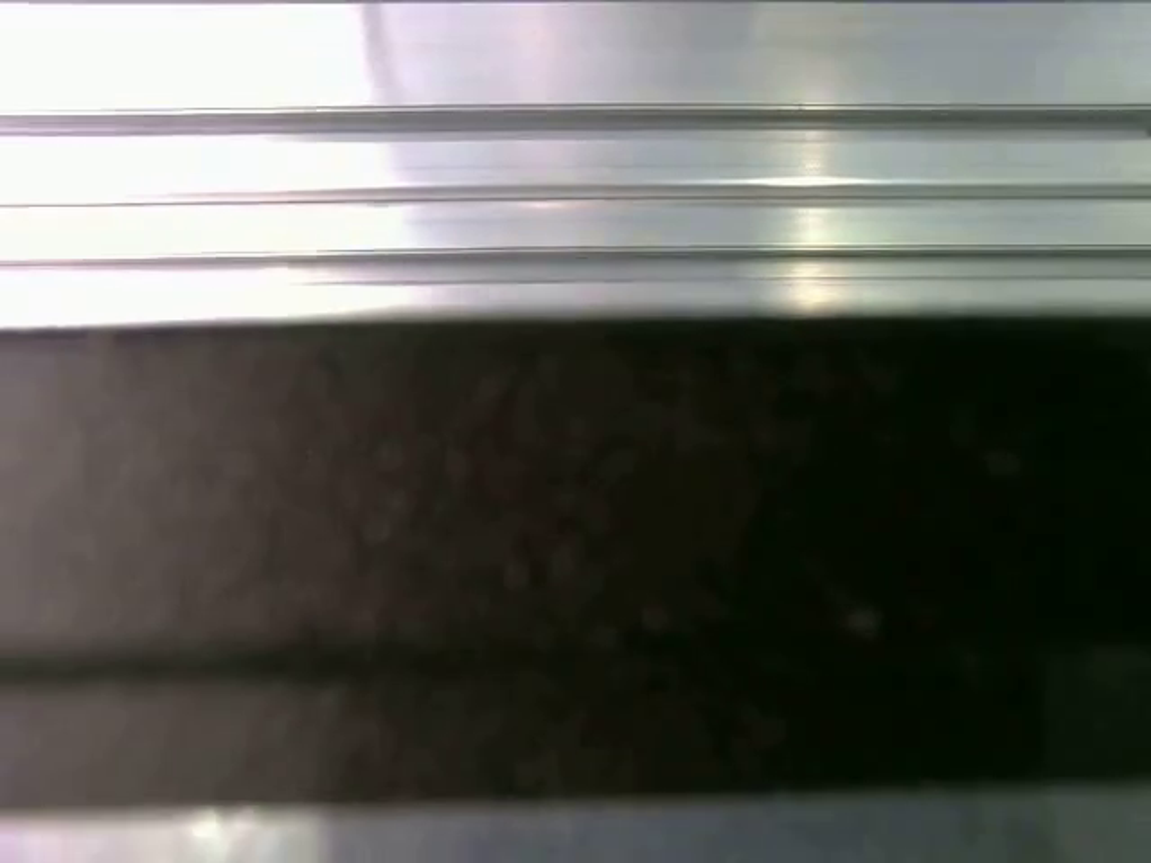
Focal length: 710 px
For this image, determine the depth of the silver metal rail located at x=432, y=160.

Depth: 18.6 centimeters.

